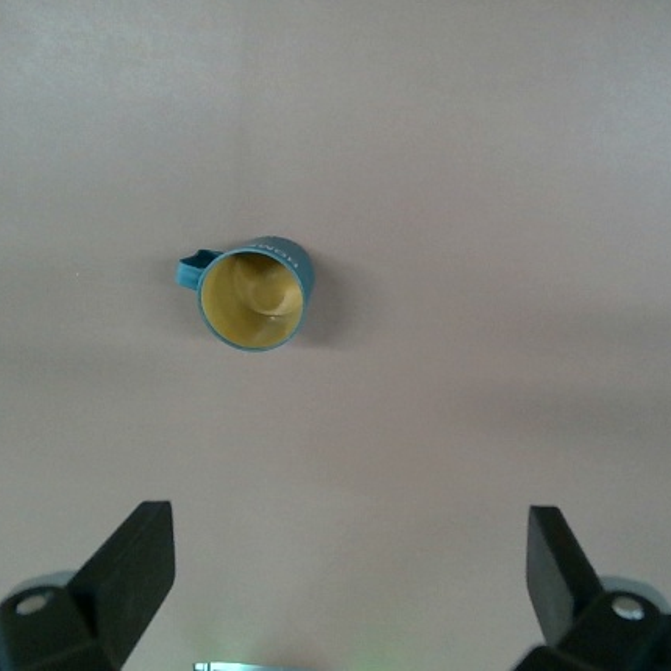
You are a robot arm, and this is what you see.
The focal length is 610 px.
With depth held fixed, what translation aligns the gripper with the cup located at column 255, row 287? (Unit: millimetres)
left 114 mm / up 24 mm
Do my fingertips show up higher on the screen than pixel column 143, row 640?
yes
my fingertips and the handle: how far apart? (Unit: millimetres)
362 mm
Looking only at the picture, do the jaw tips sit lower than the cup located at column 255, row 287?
yes
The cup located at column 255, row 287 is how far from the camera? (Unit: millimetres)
555 mm
